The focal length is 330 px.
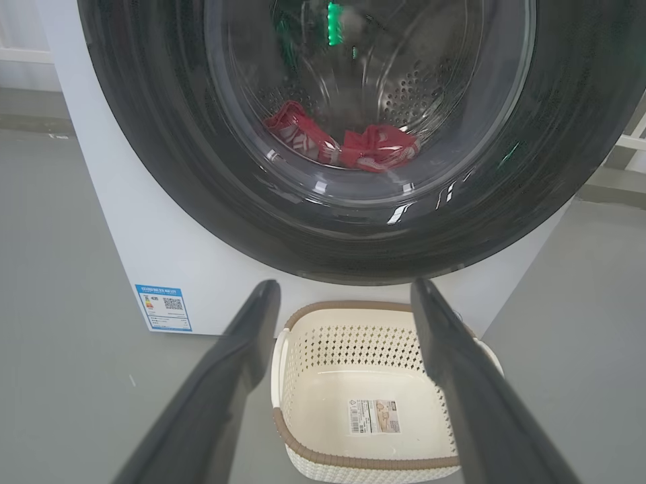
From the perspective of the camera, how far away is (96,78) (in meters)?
0.340

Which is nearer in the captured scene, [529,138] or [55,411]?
[529,138]

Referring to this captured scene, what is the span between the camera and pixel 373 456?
473 mm

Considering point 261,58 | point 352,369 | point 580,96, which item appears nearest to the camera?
point 580,96

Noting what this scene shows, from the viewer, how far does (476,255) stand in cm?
40.4

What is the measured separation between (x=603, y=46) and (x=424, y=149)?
20.9cm

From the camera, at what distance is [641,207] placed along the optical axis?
128.7 centimetres

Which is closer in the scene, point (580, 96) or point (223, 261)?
point (580, 96)

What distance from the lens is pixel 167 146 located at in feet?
1.157

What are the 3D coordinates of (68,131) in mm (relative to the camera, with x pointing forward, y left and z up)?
(1236, 922, 402)

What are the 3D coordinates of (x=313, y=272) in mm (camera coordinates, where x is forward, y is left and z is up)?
(442, 12, -43)

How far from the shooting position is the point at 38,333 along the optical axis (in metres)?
0.604

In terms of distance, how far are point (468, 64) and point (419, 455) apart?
547 mm

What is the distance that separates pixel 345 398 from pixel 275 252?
30.1cm

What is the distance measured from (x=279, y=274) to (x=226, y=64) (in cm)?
28.1

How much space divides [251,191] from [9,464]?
1.659ft

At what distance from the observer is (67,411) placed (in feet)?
1.635

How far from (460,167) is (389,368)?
0.386 meters

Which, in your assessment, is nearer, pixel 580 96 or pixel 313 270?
pixel 580 96

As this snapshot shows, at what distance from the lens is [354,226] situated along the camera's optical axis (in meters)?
0.402

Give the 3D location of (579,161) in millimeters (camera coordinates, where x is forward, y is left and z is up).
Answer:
(326, -269, 85)

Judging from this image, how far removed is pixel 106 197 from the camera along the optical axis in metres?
0.428

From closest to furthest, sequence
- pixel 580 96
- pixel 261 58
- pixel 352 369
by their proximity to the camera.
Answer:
1. pixel 580 96
2. pixel 261 58
3. pixel 352 369
